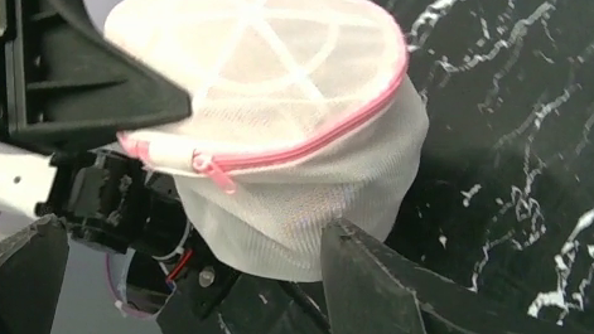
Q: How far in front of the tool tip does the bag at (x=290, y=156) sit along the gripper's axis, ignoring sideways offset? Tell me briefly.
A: Looks like 7.5 centimetres.
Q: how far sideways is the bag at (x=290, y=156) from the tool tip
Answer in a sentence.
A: I'd say 4.1 centimetres right.
